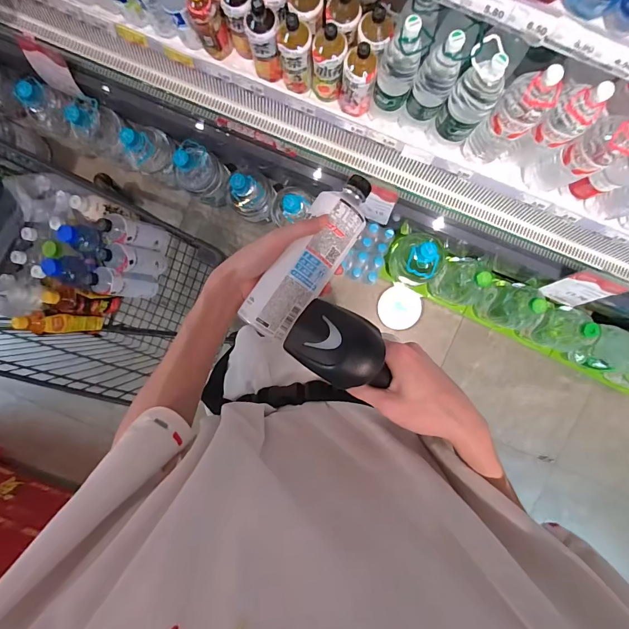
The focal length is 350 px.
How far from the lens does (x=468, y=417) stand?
1.045 ft

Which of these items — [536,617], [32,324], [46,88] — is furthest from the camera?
[46,88]

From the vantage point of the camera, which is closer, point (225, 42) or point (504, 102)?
point (504, 102)

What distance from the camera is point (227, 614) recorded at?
190mm

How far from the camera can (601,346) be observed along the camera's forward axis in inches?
48.95

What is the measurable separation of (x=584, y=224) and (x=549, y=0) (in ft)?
2.006

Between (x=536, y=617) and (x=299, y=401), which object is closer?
(x=536, y=617)

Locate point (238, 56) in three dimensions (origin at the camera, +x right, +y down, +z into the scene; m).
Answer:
(-0.209, -0.710, 0.967)

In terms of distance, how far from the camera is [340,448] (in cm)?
35.6

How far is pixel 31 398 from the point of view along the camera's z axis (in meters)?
1.451

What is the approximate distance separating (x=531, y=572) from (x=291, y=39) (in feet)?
3.377

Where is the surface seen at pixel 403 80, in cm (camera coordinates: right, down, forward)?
(20.6, -54.0, 80.9)

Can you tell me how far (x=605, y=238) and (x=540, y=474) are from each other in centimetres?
99.8

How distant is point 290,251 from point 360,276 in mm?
832

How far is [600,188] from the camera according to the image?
84.8cm

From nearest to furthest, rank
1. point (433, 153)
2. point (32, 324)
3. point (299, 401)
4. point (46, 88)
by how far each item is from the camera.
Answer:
point (299, 401)
point (32, 324)
point (433, 153)
point (46, 88)

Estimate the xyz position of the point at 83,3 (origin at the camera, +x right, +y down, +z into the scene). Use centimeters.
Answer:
(-62.9, -84.8, 95.9)

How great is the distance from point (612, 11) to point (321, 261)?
26.20 inches

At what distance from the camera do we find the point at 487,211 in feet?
3.601

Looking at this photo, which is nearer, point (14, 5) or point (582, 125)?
point (582, 125)

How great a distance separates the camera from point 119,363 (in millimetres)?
854

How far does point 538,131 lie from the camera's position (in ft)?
2.588

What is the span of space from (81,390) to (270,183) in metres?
0.939
